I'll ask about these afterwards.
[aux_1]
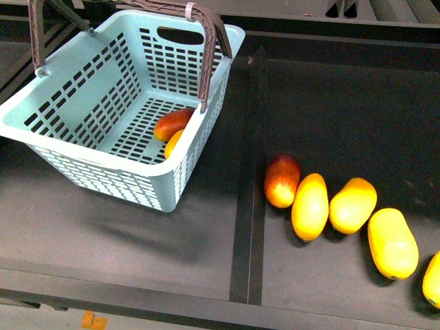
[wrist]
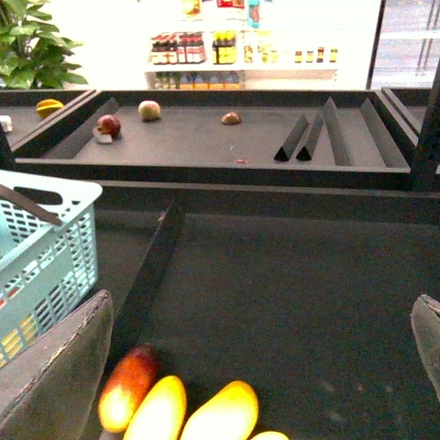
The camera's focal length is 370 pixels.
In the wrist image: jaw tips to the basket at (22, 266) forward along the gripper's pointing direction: 27.6 centimeters
